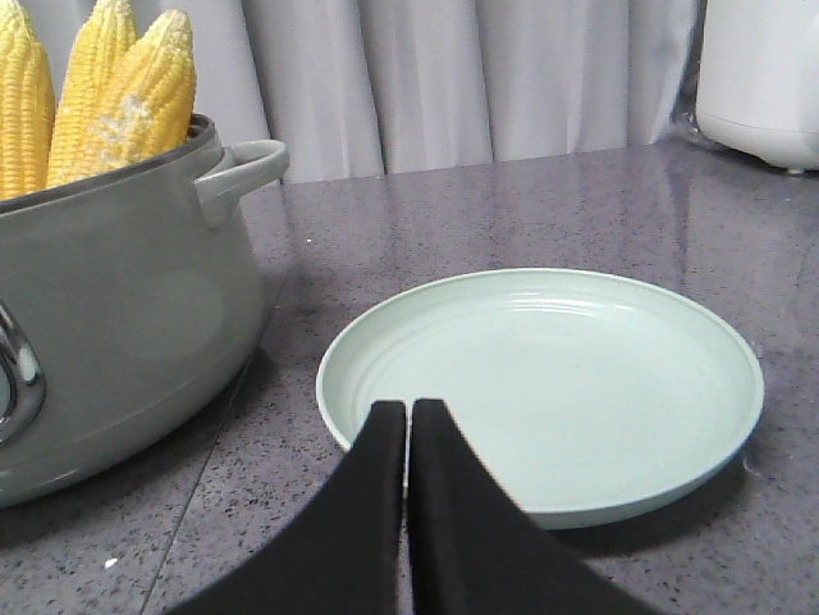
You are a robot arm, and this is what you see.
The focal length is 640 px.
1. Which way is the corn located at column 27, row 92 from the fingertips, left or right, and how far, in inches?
8.8 to the left
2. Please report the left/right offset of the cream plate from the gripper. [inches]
3.7 to the right
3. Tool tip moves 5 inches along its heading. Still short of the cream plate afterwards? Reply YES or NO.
YES
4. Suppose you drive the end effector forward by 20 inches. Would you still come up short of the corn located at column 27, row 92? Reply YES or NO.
NO
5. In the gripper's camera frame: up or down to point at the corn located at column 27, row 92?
up
